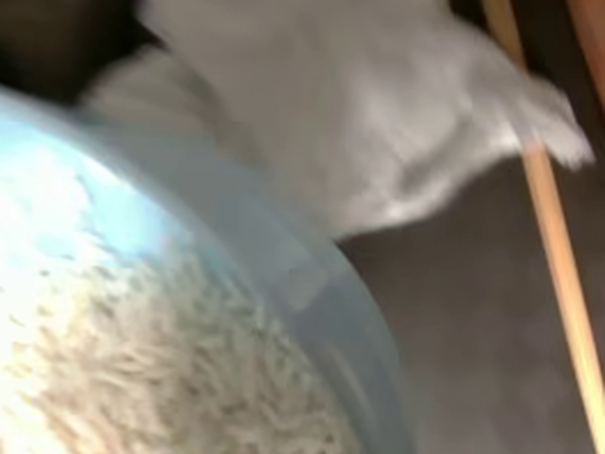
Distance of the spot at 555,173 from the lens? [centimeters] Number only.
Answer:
20.6
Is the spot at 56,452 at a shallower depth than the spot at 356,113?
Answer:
Yep
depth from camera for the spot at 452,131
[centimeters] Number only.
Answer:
19.2
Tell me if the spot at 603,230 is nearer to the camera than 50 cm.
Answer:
Yep
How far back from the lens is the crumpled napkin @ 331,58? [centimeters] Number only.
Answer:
20.0
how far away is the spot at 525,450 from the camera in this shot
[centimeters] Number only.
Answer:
20.8
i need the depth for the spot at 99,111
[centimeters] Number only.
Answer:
20.0
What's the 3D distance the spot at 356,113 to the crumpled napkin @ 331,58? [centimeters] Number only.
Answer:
1.6
